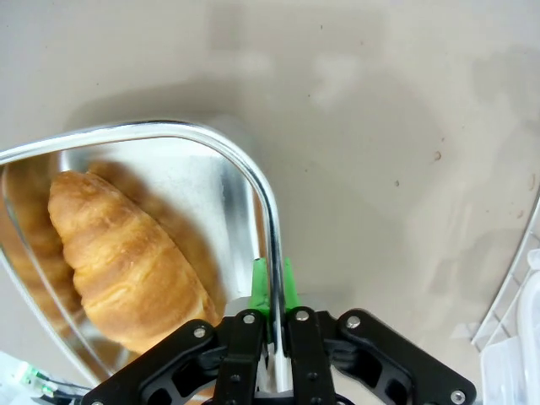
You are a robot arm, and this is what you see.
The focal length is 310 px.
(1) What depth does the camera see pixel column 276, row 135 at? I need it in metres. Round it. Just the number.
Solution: 0.14
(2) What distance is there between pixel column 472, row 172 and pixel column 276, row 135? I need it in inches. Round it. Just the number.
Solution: 4
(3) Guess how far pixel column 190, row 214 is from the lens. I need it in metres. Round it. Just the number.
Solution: 0.15
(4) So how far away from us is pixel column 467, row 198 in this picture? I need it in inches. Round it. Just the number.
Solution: 6
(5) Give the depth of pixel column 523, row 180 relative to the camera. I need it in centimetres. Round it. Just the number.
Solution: 14
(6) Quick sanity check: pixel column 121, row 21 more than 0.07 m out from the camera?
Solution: yes
